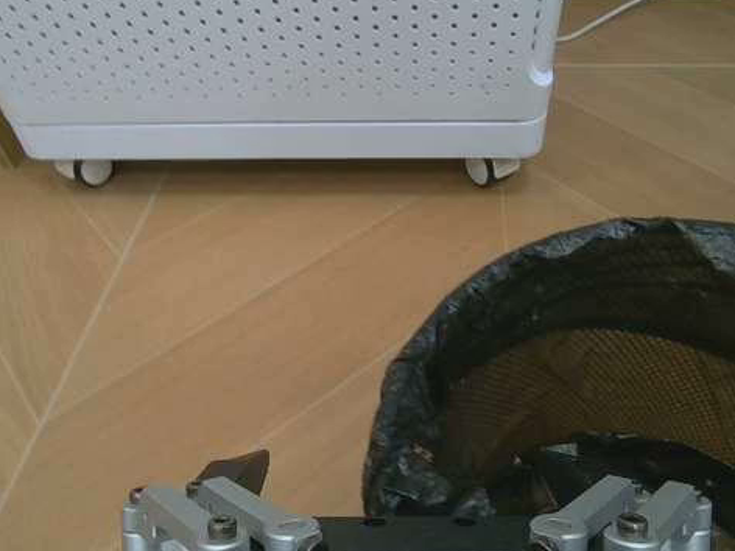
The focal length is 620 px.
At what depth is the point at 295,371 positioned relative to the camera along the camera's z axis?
52.8 centimetres

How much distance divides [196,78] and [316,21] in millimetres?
130

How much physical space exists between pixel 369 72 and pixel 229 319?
26.0cm

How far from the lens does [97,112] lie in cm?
62.8

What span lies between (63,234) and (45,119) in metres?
0.118

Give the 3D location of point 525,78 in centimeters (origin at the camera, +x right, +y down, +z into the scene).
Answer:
(14.3, -17.7, 56.7)

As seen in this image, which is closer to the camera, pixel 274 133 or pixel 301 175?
pixel 274 133

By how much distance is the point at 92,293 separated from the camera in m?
0.603

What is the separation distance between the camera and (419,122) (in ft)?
1.989

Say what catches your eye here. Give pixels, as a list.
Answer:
- trash bin (684,360)

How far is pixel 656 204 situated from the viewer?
2.137ft

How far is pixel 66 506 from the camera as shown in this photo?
1.481 ft

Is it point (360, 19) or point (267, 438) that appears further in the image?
point (360, 19)

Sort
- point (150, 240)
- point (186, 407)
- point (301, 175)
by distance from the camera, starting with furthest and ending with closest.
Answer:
point (301, 175), point (150, 240), point (186, 407)

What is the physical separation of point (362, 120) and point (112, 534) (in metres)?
0.422

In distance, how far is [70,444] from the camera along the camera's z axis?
0.488 metres

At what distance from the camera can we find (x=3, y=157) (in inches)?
29.29

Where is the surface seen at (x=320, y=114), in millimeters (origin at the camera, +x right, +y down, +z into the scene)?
(-46, -154, 607)
